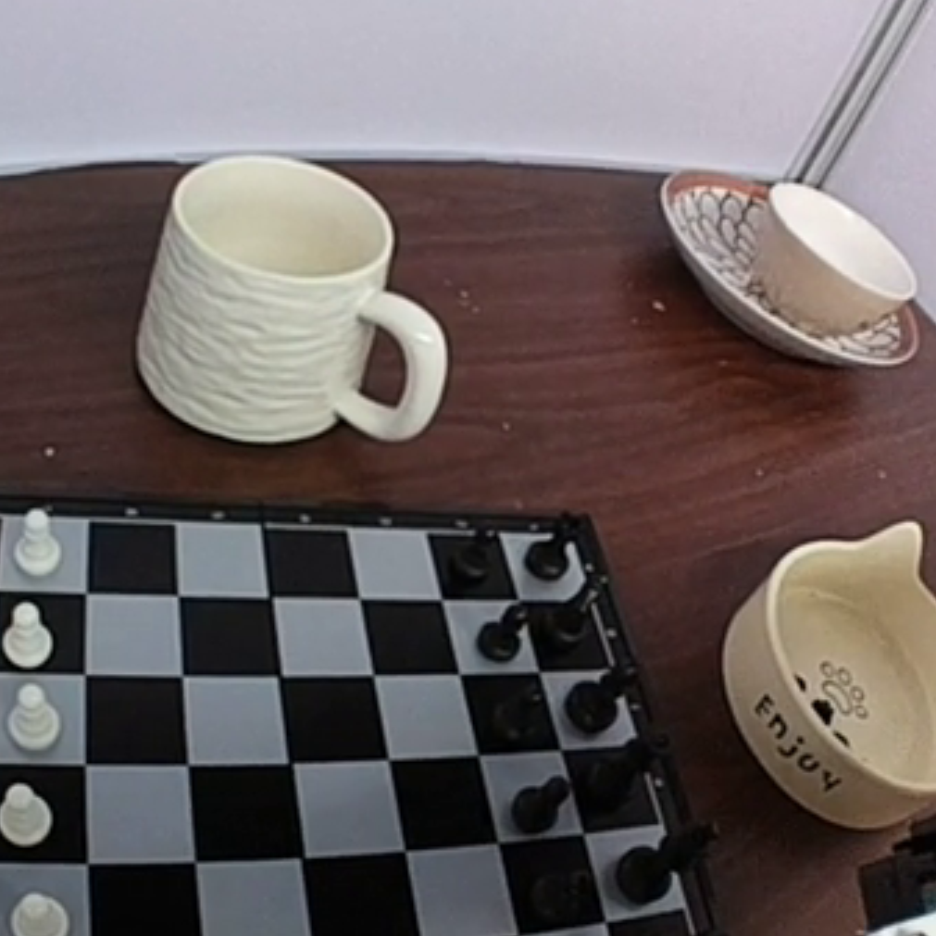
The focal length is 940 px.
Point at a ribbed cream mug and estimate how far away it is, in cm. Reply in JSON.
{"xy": [265, 301], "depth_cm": 33.4}
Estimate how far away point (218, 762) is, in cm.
28.1
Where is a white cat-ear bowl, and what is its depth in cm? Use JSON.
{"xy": [859, 690], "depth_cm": 37.6}
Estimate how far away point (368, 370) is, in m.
0.44
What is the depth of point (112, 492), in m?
0.36
